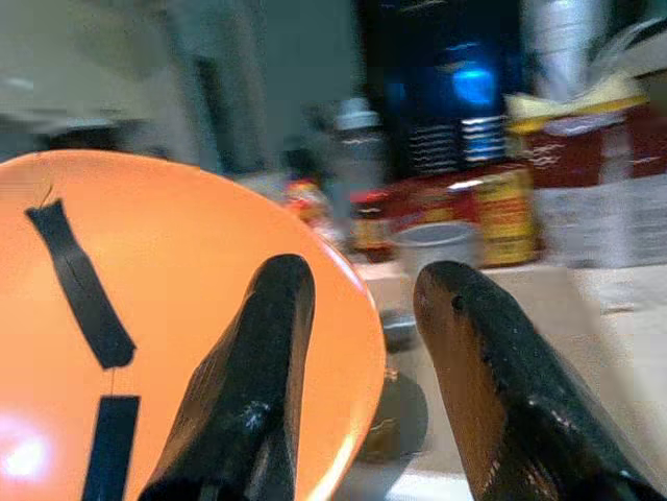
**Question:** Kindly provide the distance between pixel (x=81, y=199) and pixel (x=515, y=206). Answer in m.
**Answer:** 0.43 metres

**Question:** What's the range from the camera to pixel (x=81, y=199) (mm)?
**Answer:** 245 millimetres

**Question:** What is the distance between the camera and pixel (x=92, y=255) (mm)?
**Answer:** 237 millimetres

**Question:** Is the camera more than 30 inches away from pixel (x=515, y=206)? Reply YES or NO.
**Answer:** NO

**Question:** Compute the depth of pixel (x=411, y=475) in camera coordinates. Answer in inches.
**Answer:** 9 inches

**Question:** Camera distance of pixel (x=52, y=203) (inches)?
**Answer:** 9 inches

